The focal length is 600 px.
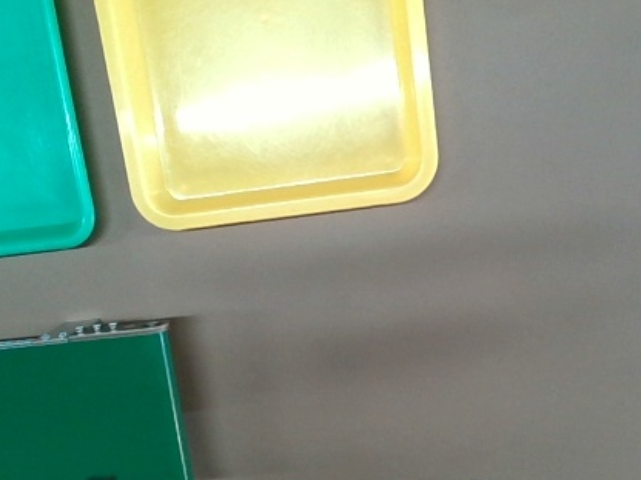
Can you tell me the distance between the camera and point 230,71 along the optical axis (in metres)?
0.531

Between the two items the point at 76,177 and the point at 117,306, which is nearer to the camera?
the point at 76,177

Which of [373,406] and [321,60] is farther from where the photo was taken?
[373,406]

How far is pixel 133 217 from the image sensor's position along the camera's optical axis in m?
0.553

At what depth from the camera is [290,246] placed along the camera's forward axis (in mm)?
548

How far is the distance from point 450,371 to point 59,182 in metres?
0.401

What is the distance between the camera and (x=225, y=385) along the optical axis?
570 mm

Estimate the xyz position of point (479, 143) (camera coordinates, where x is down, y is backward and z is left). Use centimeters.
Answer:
(-8.4, -52.6, -14.0)

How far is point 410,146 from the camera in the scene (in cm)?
52.4

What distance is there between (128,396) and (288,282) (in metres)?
0.171

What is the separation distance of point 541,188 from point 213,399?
0.364 metres

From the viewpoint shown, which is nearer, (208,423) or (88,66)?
(88,66)

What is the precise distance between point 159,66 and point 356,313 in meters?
0.280

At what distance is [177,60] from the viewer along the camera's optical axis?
53.2cm

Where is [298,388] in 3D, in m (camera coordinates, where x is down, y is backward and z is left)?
(0.143, -0.566, 0.021)

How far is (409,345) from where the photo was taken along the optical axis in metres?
0.554

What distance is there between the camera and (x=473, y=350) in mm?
551

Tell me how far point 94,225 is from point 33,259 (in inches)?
2.74

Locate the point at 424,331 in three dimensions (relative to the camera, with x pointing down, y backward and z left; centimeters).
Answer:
(8.6, -55.1, -9.7)

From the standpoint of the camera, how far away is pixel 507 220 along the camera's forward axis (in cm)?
53.3

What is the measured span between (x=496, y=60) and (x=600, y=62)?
0.290 feet
